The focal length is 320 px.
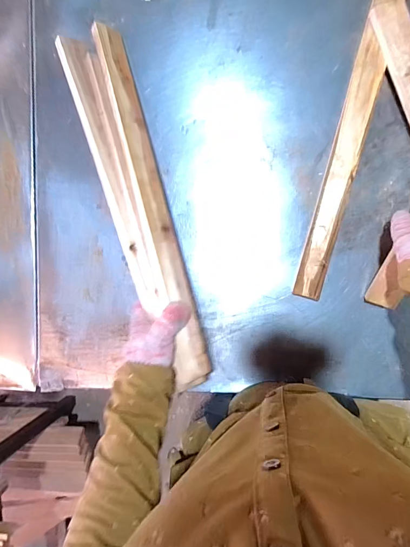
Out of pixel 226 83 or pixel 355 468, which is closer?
pixel 355 468

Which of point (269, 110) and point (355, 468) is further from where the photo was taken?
point (269, 110)

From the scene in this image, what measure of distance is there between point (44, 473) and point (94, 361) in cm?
88.2

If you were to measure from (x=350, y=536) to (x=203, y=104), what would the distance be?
1.681 feet

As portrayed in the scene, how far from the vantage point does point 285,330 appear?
0.481 meters

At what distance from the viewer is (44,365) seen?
0.525 meters

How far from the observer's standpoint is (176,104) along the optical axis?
19.29 inches

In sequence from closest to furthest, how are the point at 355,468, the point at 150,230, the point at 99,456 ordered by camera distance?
the point at 355,468
the point at 99,456
the point at 150,230

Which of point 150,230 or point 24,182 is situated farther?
point 24,182

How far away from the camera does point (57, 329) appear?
20.41 inches

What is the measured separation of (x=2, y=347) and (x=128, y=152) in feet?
1.249

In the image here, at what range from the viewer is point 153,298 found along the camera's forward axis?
42.8 cm

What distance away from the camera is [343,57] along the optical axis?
0.452 m

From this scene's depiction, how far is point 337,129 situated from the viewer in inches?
17.89

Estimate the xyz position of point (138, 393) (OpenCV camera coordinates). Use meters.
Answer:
(-0.076, 0.136, 0.369)

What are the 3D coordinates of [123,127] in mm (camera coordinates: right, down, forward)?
(-113, -201, 447)

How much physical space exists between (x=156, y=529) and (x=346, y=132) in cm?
48.8

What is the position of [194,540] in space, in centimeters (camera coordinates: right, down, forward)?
(-0.5, 14.1, 17.2)

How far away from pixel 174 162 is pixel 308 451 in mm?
417

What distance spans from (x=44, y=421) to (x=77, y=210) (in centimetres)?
88.6

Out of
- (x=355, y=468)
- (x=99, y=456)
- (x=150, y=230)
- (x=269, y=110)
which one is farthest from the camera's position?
(x=269, y=110)

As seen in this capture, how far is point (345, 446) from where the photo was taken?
0.216 m

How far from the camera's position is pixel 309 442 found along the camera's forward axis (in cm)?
22.9
